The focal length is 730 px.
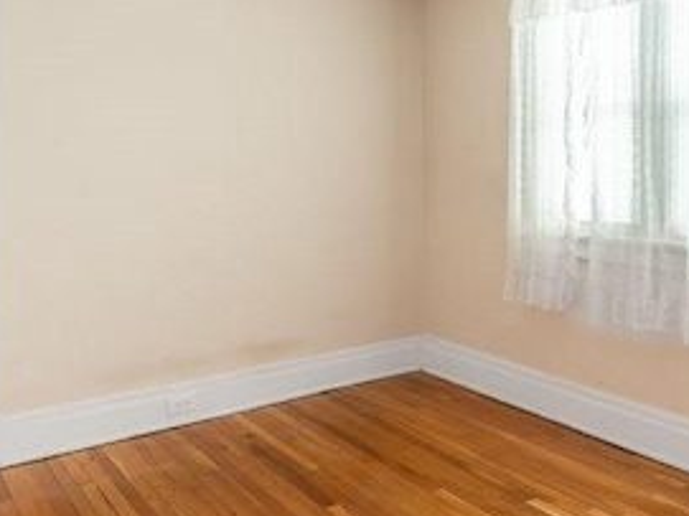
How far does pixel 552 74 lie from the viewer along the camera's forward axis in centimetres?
355

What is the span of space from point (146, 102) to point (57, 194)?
0.59 meters

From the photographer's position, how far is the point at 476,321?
440cm

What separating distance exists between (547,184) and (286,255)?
5.17 feet

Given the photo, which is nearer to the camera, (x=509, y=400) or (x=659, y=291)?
(x=659, y=291)

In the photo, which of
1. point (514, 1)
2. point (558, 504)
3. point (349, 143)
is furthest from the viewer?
point (349, 143)

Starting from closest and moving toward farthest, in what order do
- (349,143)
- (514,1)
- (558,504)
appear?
1. (558,504)
2. (514,1)
3. (349,143)

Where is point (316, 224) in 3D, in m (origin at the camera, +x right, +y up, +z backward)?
(-0.13, 0.21, -4.47)

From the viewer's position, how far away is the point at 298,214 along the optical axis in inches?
173

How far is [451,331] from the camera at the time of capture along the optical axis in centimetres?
463

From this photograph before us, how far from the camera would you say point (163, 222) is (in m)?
4.04

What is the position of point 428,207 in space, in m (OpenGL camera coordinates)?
(0.56, 0.33, -4.80)

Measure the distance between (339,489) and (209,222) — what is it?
63.8 inches

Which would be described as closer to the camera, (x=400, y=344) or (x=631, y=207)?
(x=631, y=207)

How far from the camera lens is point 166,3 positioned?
3886mm

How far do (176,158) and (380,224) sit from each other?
129 centimetres

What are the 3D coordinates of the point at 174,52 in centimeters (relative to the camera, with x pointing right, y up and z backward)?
(-83, 106, -394)

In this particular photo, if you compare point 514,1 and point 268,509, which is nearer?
point 268,509

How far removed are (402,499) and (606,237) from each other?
1.45m

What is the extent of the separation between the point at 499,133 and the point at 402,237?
1.02 m

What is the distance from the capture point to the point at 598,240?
3.36 m

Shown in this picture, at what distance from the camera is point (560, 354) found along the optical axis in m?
3.78

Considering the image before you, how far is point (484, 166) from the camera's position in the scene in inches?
168
